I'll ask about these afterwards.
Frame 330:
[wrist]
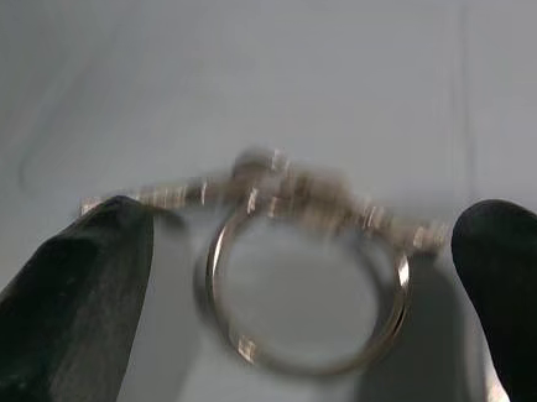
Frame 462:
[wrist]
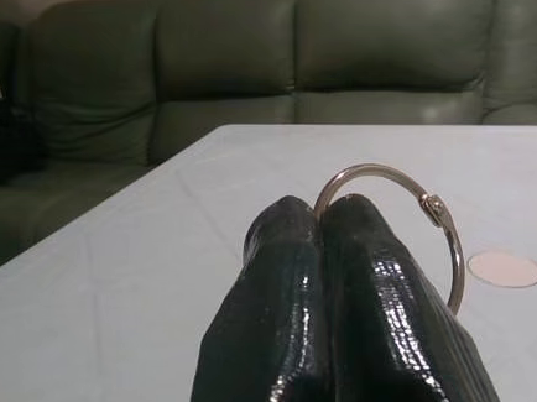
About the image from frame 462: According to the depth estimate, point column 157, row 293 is 35.3 cm from the camera.
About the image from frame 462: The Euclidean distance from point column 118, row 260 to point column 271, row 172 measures 23.0 cm.
